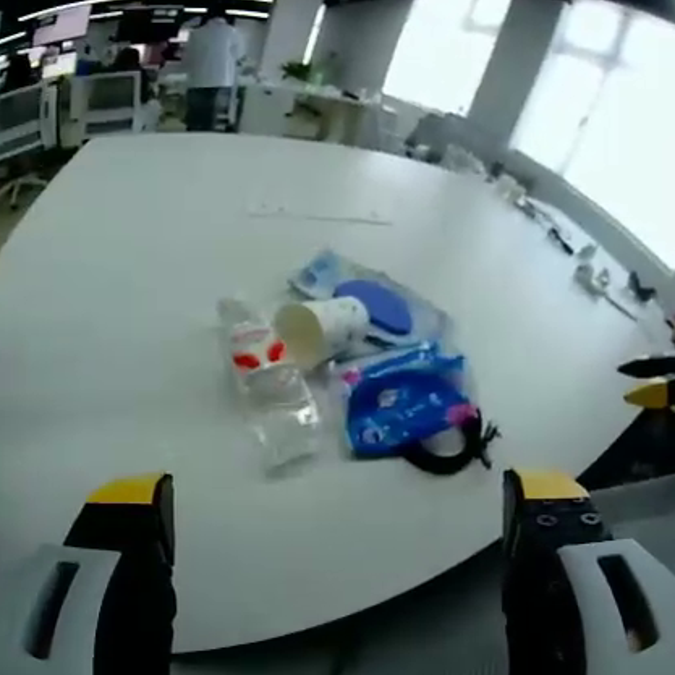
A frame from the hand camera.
[request] Could you tell me the width of the bottle at (284, 418)?
[reply] 52mm
